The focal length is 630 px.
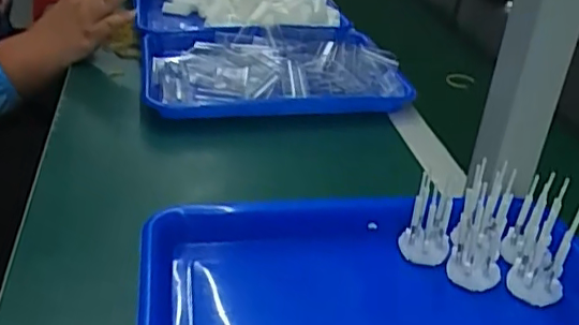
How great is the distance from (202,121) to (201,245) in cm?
29.9

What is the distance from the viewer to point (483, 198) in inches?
19.01

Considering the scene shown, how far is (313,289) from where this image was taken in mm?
539

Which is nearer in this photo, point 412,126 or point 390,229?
point 390,229

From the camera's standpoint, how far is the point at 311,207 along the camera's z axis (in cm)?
50.7

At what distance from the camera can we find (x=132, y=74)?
0.888 metres

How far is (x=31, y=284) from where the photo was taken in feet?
1.739

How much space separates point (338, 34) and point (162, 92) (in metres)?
0.302

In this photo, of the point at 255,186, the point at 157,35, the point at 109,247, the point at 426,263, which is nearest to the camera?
the point at 426,263

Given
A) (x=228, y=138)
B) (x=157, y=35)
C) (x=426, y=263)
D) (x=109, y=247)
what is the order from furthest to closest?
1. (x=157, y=35)
2. (x=228, y=138)
3. (x=109, y=247)
4. (x=426, y=263)

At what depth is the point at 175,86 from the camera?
0.803 metres

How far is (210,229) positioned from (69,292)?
141 millimetres

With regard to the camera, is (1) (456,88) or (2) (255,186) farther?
(1) (456,88)

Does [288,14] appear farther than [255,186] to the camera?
Yes

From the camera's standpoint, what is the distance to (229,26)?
971mm

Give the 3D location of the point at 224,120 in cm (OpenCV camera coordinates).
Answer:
(-8.0, -5.2, 77.6)

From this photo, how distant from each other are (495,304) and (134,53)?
67.4 centimetres

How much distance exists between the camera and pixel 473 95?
916 mm

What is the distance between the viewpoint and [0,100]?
2.815 feet

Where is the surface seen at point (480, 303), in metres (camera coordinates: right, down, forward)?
(0.146, 0.107, 0.477)

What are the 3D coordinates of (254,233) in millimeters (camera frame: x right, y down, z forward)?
(-28, 57, 506)

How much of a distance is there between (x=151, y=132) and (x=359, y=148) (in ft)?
0.788

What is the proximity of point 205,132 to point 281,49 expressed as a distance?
221mm
